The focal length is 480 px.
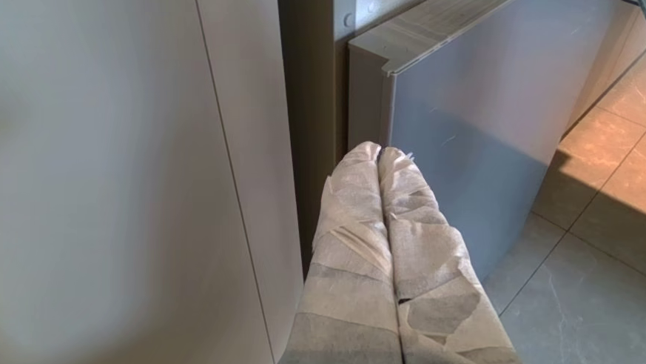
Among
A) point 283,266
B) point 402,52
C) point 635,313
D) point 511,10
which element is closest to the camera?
point 402,52

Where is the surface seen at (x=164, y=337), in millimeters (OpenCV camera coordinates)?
(-148, 144, 450)

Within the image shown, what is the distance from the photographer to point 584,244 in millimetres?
1214

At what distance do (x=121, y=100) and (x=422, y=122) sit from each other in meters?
0.254

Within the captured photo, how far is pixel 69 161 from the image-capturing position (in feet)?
0.942

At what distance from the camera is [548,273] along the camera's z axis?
45.55 inches

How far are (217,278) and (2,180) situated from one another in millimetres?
232

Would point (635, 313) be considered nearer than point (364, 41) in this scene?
No

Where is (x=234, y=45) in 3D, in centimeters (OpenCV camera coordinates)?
(-6.2, -9.4, 33.7)

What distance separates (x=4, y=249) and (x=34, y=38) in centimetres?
12.6

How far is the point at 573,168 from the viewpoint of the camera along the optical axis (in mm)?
1396

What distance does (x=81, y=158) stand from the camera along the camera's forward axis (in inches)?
11.53

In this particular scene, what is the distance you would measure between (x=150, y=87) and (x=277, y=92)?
0.387ft

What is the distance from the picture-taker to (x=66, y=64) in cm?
25.8

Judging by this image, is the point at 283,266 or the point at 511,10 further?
the point at 283,266

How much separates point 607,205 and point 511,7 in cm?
105.5

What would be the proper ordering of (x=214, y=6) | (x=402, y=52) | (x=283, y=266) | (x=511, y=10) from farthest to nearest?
1. (x=283, y=266)
2. (x=511, y=10)
3. (x=402, y=52)
4. (x=214, y=6)

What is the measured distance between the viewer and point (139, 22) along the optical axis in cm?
27.6

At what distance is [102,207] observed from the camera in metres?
0.323

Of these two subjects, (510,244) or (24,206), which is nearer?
(24,206)

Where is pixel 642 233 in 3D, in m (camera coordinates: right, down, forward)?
(0.830, 0.134, 1.233)

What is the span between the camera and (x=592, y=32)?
2.416ft

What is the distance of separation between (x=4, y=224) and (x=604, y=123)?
1674mm
